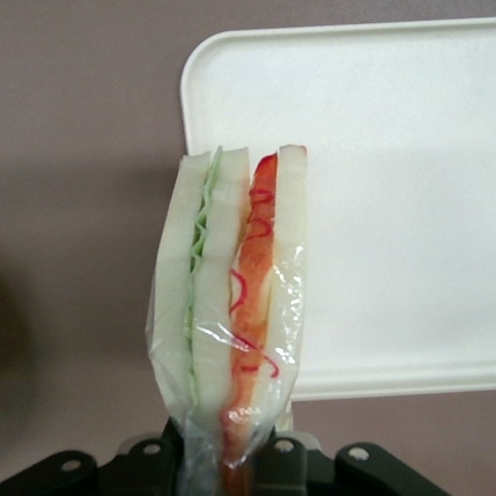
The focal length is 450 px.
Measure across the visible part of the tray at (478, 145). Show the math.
Real size ≈ 27.8 cm
Edge pixels: (411, 22), (431, 391)
Apparent size = √((431 − 411)² + (391 − 22)²) = 370 px
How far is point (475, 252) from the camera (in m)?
0.333
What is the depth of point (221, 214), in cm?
15.6
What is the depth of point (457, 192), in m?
0.317
